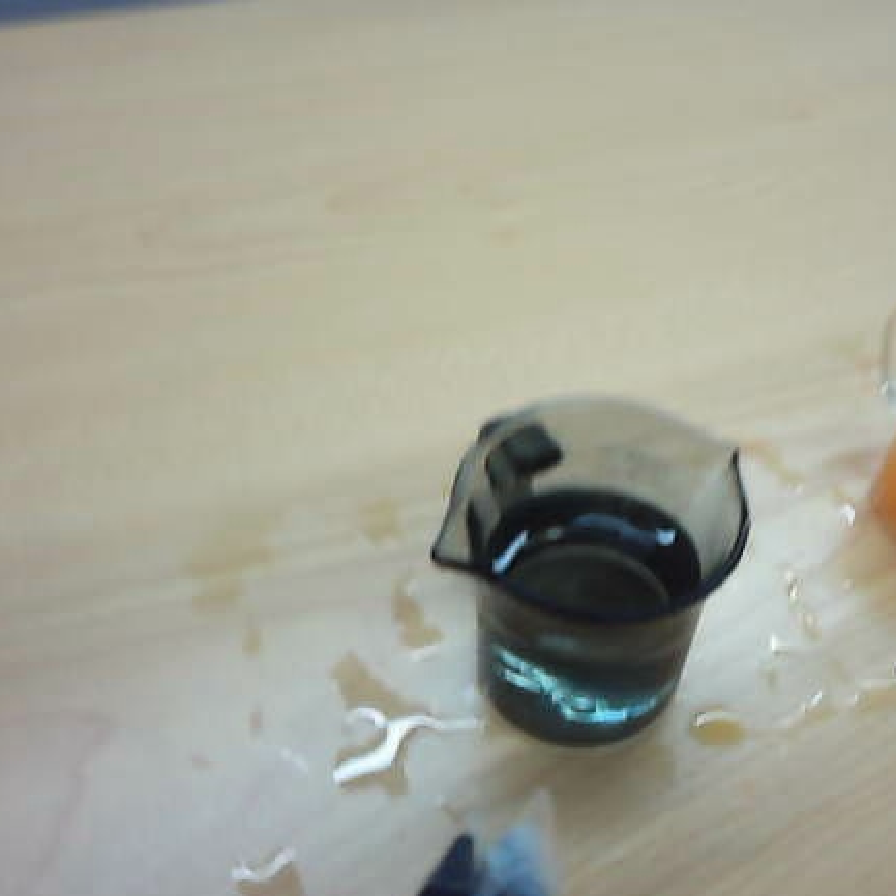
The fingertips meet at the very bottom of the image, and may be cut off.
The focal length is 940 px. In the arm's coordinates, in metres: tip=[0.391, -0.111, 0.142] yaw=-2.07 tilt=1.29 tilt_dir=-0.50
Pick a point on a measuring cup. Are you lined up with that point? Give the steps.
Measuring cup: pixel (594, 522)
Going straight down, the gripper lands: below the image
Gap right in the image ≈ 0.014 m
Gap up in the image ≈ 0.111 m
Image right, in the arm's axes = (cos(yaw), sin(yaw)) = (cos(-2.07), sin(-2.07)) = (-0.479, -0.878)
Image up, in the arm's axes = (-sin(yaw), cos(yaw)) = (0.878, -0.479)
Move = gap right * image right + gap up * image up = 0.014 * (-0.479, -0.878) + 0.111 * (0.878, -0.479) = (0.091, -0.065) m
Target = tip + move = (0.391, -0.111) + (0.091, -0.065) = (0.482, -0.176) m
Distance to move = sqrt(0.091^2 + (-0.065)^2) = 0.112 m
Lined up (within 0.02 m)? 0.112 >= 0.02, so no
